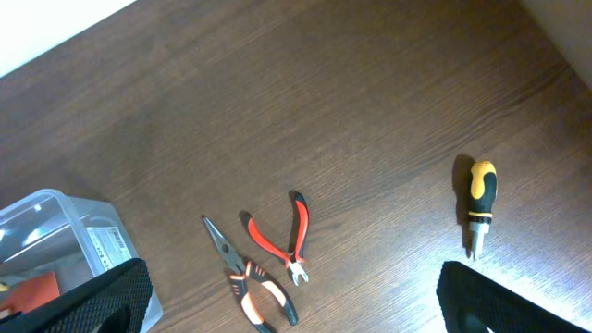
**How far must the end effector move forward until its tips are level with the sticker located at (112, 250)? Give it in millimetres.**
180 millimetres.

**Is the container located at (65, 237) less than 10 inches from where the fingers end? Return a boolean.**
False

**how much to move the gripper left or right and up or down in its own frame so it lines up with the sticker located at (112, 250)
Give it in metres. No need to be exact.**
0.20 metres to the left, 0.14 metres down.

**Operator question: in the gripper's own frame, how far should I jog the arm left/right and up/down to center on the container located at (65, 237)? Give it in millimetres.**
295 millimetres to the left, 171 millimetres down.

